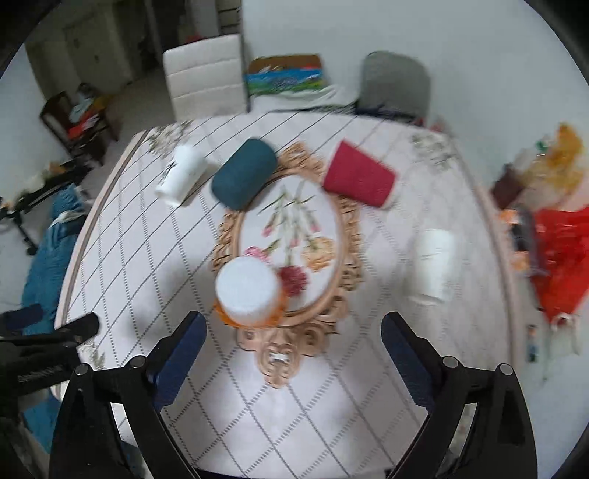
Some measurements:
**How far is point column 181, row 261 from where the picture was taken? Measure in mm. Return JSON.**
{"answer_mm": 379}

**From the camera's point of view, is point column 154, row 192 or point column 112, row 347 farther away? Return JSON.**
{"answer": "point column 154, row 192"}

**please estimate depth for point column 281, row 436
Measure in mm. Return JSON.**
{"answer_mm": 259}

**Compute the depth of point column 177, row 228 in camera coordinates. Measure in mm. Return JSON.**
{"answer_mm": 410}

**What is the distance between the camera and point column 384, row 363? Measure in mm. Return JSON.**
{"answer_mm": 310}

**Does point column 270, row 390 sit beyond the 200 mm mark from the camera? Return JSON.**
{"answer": true}

